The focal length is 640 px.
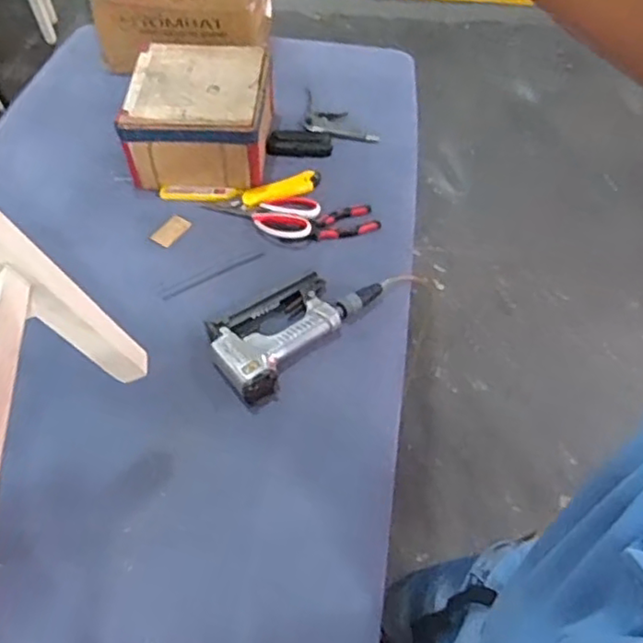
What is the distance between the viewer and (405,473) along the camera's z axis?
1610 millimetres

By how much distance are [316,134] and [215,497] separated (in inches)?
26.41

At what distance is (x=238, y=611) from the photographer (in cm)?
67.9

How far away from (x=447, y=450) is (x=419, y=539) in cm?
26.7

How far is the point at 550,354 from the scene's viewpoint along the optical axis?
1.843 metres

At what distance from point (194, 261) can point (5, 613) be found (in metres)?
0.522

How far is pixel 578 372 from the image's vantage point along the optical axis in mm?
1806

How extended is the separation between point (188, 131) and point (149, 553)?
61.1cm

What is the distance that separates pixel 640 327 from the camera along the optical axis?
6.154 ft

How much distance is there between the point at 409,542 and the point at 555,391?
2.029 feet

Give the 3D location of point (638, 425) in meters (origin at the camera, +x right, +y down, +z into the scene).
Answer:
(0.832, 0.272, 1.698)

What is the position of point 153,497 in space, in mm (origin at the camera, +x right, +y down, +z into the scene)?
(-198, 207, 741)

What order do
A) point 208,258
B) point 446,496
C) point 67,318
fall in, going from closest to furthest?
point 67,318 → point 208,258 → point 446,496

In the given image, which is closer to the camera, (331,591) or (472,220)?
(331,591)

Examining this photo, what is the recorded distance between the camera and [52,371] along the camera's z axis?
798 millimetres

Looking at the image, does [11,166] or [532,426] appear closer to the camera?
[11,166]

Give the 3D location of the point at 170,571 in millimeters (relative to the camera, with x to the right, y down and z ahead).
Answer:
(-167, 276, 697)

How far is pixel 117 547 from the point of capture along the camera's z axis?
70.7 centimetres

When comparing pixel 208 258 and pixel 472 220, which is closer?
pixel 208 258

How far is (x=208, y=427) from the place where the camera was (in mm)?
802

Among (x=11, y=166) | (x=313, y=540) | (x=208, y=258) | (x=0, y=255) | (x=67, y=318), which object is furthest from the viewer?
(x=11, y=166)

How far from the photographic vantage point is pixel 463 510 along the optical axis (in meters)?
1.559

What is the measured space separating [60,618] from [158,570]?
108mm
